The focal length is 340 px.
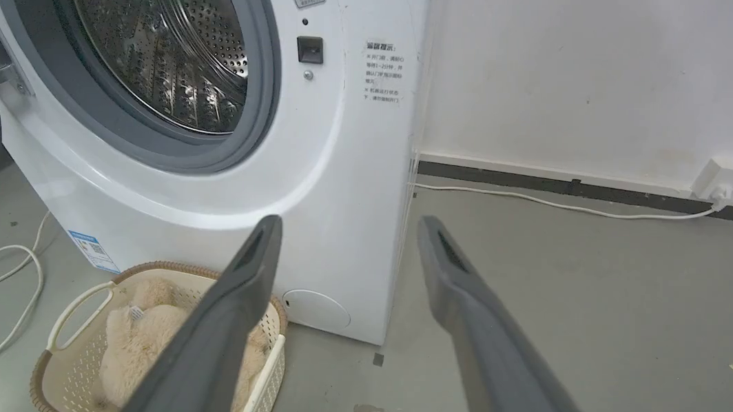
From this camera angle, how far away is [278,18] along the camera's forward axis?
27.9 centimetres

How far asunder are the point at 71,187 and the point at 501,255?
804 millimetres

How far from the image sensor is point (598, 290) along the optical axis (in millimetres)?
689

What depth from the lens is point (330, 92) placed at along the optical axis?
307mm

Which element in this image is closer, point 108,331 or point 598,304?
point 108,331

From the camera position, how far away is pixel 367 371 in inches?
21.92

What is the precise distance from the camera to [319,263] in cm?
44.8

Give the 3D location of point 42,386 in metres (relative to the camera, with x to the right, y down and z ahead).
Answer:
(-0.396, 0.223, 0.367)

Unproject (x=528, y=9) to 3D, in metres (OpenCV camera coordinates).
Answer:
(0.313, -0.381, 0.667)

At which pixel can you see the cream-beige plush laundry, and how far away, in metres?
[136,340], 0.426 metres

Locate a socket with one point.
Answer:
(726, 178)

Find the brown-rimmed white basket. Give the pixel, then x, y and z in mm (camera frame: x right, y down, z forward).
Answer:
(65, 388), at (-400, 243, 403)

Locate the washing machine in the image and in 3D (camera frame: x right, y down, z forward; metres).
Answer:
[316,167], at (-0.054, -0.041, 0.356)

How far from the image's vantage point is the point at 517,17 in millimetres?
679

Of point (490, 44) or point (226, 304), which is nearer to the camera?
point (226, 304)

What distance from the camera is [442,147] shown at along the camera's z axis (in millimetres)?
897

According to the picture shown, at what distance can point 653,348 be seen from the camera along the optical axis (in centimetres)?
60.0

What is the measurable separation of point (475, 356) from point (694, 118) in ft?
3.115

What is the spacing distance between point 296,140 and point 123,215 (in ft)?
1.133

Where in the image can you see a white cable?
(41,280)

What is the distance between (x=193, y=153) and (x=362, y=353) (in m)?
0.419

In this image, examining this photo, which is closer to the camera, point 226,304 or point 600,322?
point 226,304
